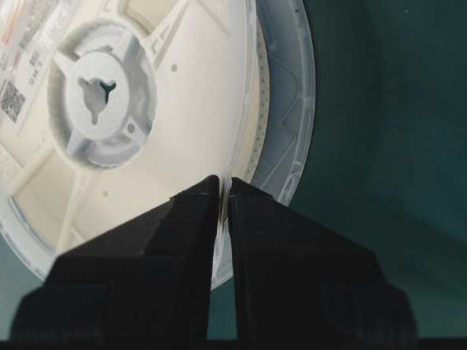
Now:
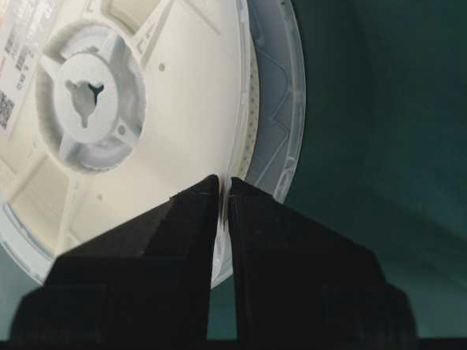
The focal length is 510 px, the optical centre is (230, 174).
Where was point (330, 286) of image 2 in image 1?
on the gripper
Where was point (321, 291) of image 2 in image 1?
on the gripper
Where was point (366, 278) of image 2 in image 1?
on the gripper
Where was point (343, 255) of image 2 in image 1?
on the gripper
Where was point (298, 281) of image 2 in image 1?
on the gripper
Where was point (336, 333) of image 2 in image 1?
on the gripper
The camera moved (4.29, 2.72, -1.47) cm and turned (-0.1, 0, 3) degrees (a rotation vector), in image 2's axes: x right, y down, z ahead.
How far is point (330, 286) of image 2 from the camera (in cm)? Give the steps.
Same point in image 1: it moves with the camera, so can't triangulate
Depth by eye ~ 7.8 cm
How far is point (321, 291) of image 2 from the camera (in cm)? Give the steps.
Same point in image 1: it moves with the camera, so can't triangulate
Depth by eye ~ 7.7 cm
